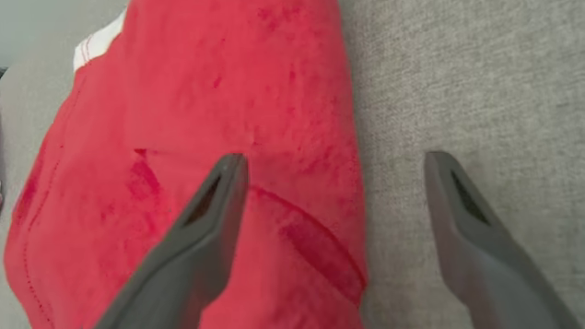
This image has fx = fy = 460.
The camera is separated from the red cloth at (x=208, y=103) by 5 inches.
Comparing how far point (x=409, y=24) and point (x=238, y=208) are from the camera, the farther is point (x=409, y=24).
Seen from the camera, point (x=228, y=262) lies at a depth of 4 inches.
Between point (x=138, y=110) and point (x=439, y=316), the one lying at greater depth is point (x=138, y=110).
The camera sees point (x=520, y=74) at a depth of 4 inches.
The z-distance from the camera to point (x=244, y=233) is 4 inches.
